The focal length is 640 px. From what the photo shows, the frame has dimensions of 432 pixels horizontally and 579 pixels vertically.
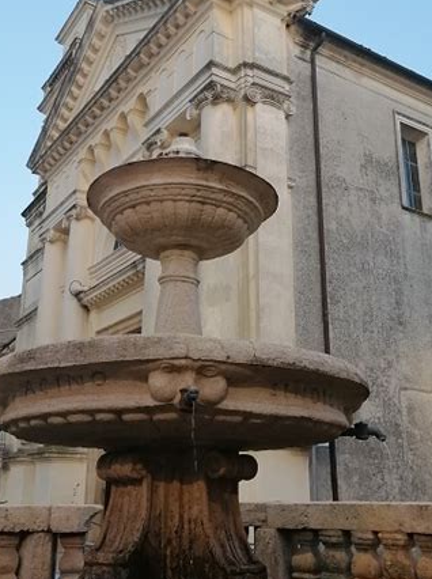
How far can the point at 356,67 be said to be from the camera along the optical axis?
1300cm

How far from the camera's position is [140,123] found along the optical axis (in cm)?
1443

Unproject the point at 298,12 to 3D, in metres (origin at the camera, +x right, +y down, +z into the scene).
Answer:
(1.50, -5.06, 11.75)

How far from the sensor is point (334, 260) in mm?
11184

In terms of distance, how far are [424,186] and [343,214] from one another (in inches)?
121

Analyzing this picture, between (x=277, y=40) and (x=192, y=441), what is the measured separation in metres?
9.72

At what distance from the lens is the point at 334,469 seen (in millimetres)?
9776

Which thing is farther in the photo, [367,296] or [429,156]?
[429,156]

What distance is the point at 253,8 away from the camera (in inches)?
439

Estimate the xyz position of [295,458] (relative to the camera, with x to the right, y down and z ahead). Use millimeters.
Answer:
(1098, 2350, 9140)

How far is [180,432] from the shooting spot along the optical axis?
3.05 meters

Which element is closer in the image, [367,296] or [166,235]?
[166,235]

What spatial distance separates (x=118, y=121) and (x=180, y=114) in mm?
3690

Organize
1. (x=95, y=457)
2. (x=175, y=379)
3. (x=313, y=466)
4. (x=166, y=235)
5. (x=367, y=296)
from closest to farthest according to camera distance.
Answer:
(x=175, y=379) → (x=166, y=235) → (x=313, y=466) → (x=367, y=296) → (x=95, y=457)

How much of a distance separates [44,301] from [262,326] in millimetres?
8864

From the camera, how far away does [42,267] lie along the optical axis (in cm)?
1763

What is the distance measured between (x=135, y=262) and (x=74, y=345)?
32.3ft

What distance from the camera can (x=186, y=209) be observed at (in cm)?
412

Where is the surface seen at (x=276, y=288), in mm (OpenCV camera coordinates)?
(903, -13, 9763)

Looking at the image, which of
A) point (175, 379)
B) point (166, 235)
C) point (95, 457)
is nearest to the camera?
point (175, 379)

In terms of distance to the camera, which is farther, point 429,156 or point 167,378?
point 429,156

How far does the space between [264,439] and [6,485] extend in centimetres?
1459

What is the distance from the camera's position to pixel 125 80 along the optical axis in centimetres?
1427
